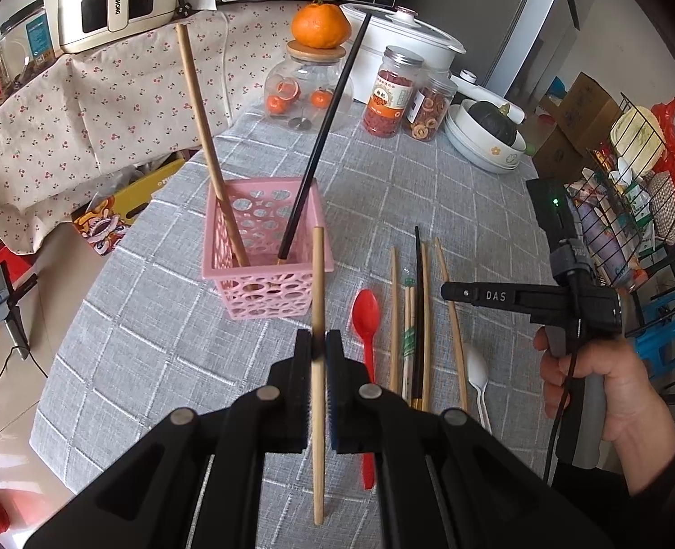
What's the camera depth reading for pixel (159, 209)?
approx. 26.4 centimetres
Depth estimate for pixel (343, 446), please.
approx. 6.8 centimetres
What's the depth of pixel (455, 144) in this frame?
approx. 42.9 centimetres
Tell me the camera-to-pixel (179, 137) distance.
approx. 43.5 centimetres
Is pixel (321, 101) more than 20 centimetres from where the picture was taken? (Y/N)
Y
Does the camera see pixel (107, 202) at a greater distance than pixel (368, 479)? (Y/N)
Y
